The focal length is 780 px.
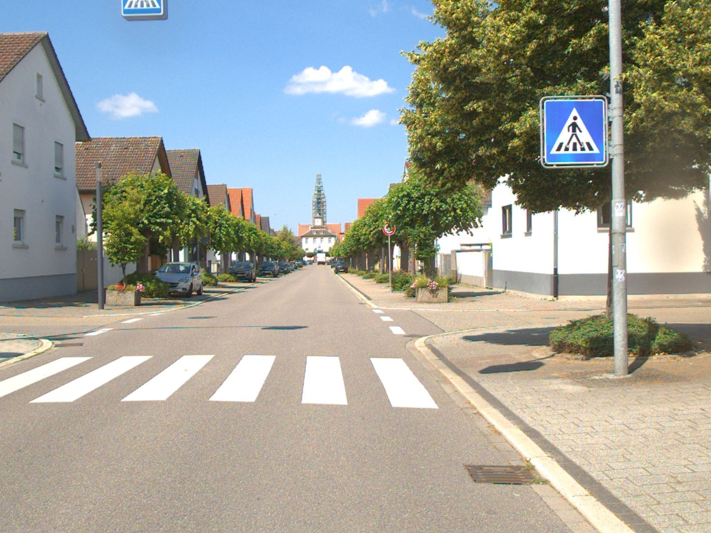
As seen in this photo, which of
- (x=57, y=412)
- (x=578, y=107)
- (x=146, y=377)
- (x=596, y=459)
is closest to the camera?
(x=596, y=459)

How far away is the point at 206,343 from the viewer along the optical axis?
47.9ft

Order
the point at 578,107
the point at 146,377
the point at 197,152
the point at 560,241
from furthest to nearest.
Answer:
the point at 197,152 → the point at 560,241 → the point at 146,377 → the point at 578,107

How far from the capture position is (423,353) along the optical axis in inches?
514

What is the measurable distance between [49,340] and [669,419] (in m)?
12.1

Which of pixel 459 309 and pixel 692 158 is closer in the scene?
pixel 692 158

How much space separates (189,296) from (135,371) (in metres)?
23.5

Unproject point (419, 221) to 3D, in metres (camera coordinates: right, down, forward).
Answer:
(2.36, -1.60, 28.97)

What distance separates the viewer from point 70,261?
107 ft

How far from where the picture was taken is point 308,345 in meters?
14.0

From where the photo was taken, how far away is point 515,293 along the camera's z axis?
101 feet

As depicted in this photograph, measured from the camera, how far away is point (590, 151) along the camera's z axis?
31.5 feet

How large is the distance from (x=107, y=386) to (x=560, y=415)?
17.7 feet

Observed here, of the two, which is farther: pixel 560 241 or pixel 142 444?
pixel 560 241

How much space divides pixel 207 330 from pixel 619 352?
32.1ft

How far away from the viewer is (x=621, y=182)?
11.7 meters

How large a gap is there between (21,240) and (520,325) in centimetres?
1877

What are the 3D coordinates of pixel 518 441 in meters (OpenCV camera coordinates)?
(1.44, 1.47, 6.91)

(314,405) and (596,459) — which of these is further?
(314,405)

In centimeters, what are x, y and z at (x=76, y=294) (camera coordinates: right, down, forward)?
(-1201, 113, 3329)

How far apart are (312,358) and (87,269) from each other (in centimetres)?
2561

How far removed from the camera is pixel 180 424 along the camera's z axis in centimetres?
732

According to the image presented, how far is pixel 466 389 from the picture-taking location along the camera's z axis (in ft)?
31.2
